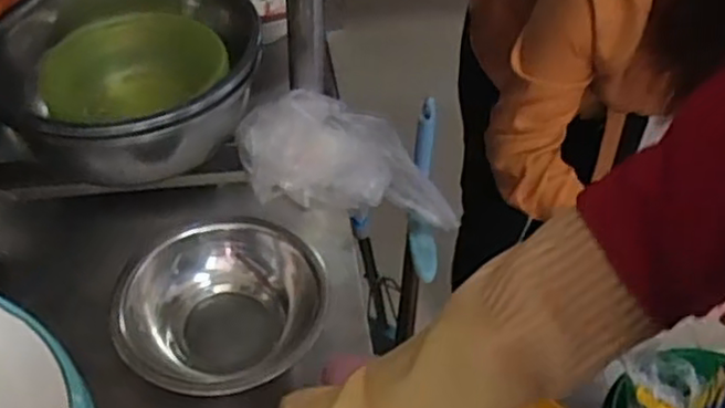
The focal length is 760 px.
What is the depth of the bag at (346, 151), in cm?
80.3
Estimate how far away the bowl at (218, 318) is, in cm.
63.5
